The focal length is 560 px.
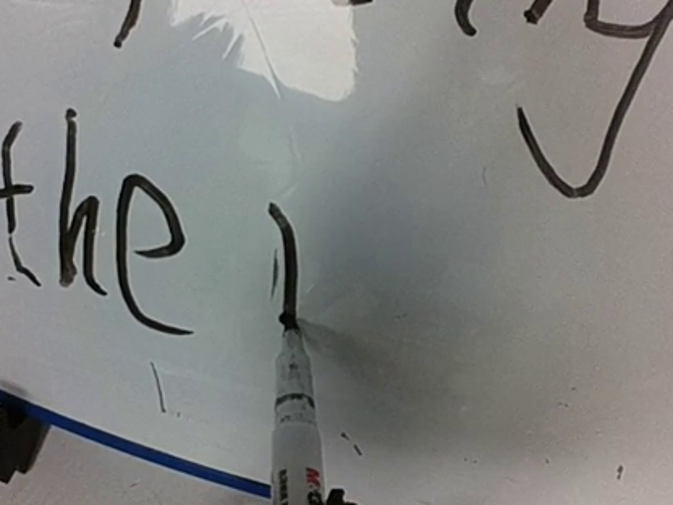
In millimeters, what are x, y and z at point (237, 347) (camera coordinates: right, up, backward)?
(-26, -25, -141)

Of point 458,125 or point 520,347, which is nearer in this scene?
point 458,125

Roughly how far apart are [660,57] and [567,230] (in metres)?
0.045

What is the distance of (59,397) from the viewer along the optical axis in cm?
15.5

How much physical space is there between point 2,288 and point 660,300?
0.179 meters

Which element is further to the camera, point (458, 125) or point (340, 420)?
point (340, 420)

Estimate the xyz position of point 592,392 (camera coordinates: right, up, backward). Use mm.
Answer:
(71, -38, -140)

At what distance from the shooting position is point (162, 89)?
0.380 ft

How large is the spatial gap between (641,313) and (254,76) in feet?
0.363

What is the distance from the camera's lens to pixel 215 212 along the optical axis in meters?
0.127

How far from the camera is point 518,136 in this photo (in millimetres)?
115

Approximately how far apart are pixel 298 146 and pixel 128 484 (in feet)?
0.448

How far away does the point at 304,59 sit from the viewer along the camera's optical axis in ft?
0.365

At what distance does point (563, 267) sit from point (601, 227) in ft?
0.043

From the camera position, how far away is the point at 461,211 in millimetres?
122

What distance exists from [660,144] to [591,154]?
0.018m

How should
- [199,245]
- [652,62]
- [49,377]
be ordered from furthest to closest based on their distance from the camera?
[49,377]
[199,245]
[652,62]

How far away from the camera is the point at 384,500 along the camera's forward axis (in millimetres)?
160

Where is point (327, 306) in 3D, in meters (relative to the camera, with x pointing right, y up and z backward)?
(-0.002, -0.013, -0.135)

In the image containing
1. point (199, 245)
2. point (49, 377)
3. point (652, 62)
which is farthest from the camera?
point (49, 377)

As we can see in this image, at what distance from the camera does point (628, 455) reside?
149 mm

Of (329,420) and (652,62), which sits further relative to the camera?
(329,420)

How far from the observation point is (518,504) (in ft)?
0.519
